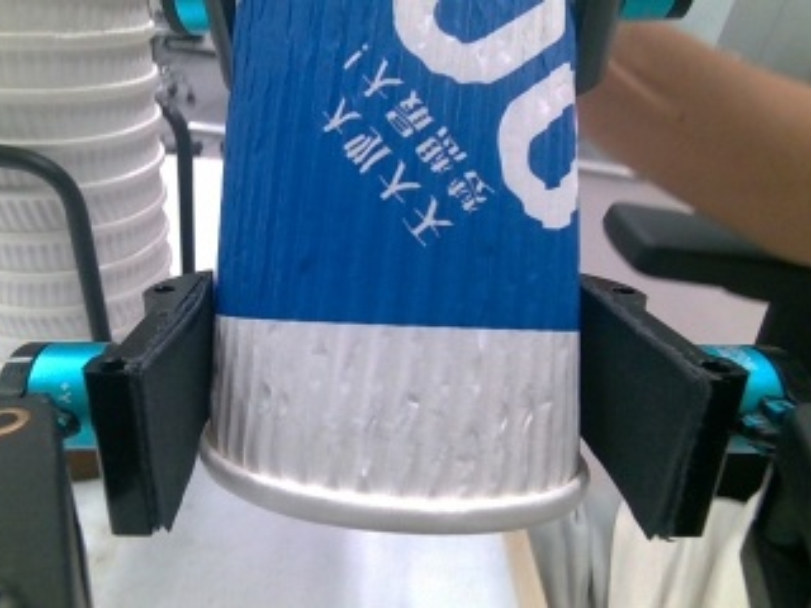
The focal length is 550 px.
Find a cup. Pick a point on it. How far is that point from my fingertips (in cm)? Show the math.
Where the fingertips would meet: pixel (384, 339), depth ≈ 11.4 cm
Cup: pixel (396, 254), depth ≈ 7.5 cm
Forward = object depth - fingertip depth = 7.5 - 11.4 = -3.9 cm
Right of the fingertips ≈ -0.2 cm
Down from the fingertips ≈ -1.4 cm
Distance = √(forward² + right² + down²) = √((-3.9)² + (-0.2)² + (-1.4)²) = 4.1 cm
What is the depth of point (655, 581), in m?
0.278
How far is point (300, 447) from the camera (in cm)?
7.6
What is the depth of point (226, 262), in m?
0.087
